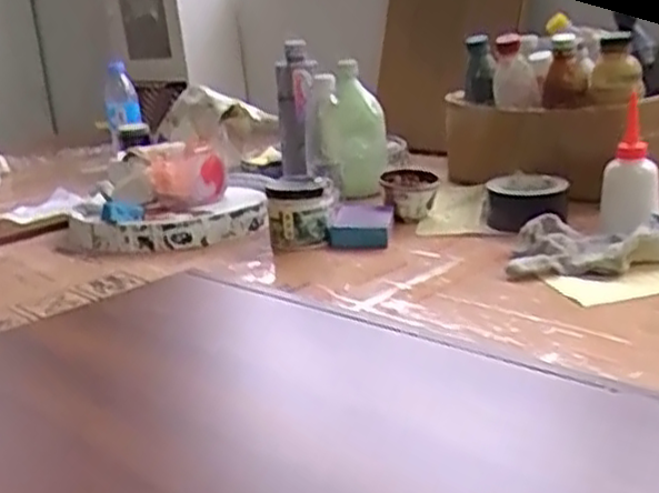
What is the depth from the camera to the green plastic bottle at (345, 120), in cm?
114.8
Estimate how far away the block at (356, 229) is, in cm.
100.0
